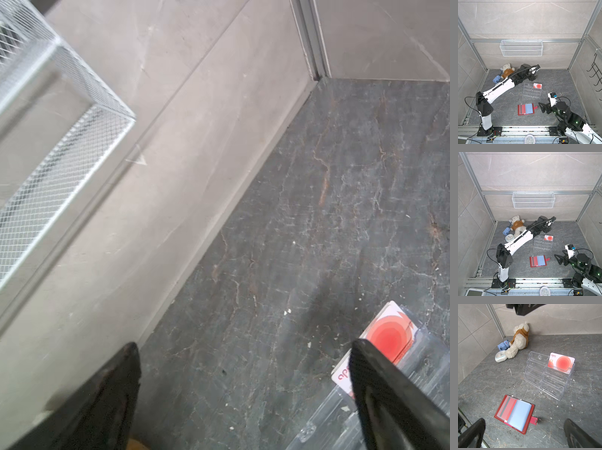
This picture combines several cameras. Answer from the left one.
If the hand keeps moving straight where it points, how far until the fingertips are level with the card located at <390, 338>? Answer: 10.2 centimetres.
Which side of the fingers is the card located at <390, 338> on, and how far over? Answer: 14.0 centimetres right.
